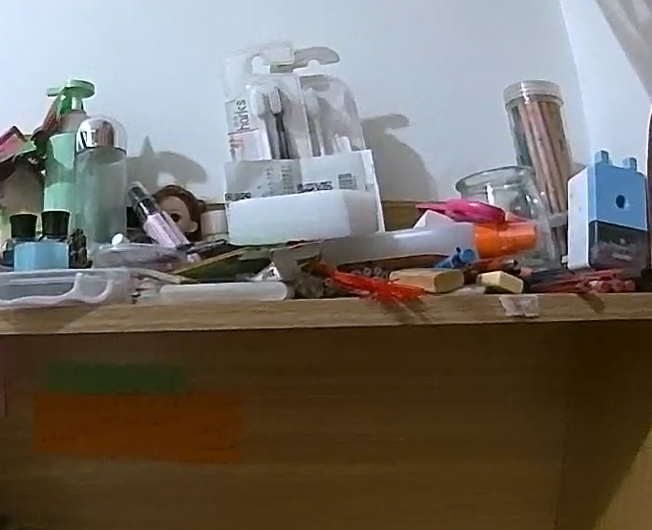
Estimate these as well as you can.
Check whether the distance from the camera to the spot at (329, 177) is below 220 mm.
no
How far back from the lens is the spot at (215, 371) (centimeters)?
52.3 cm
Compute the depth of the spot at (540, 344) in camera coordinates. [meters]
0.530 m
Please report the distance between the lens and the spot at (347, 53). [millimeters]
568 mm
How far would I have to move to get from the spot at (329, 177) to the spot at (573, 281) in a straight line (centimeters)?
23.1 cm
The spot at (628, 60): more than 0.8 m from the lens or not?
no
